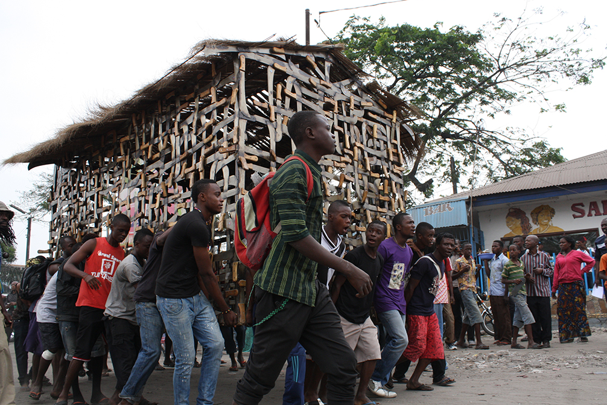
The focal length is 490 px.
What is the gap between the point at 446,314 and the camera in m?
7.87

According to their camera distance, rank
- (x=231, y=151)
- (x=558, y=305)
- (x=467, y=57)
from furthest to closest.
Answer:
(x=467, y=57) > (x=558, y=305) > (x=231, y=151)

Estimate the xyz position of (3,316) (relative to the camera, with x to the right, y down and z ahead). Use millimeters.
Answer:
(-2661, 1013, 4340)

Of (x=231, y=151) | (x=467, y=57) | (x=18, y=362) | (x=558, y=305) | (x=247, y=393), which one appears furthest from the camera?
(x=467, y=57)

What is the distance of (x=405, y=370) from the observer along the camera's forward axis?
550 centimetres

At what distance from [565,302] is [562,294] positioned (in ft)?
0.48

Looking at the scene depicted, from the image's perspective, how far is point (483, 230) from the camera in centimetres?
1665

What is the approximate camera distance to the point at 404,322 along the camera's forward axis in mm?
4957

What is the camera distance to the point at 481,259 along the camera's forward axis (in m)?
12.5

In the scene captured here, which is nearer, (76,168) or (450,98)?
(76,168)

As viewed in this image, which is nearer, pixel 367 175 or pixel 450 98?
pixel 367 175

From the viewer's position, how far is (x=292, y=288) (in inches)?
100.0

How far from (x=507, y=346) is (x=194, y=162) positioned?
613cm

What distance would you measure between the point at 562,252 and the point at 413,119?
3.87 meters

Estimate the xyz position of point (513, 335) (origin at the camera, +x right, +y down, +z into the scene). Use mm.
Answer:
(3371, 2137, 7821)

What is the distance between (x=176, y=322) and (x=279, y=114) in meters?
2.80

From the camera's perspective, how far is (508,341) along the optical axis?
8474 millimetres

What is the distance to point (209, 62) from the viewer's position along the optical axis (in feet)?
18.7

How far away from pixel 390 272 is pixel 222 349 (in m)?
1.80

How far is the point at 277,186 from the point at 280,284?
1.67 feet

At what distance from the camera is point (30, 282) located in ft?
19.9

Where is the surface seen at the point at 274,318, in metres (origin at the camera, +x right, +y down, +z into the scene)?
(-0.15, 0.60, 2.53)
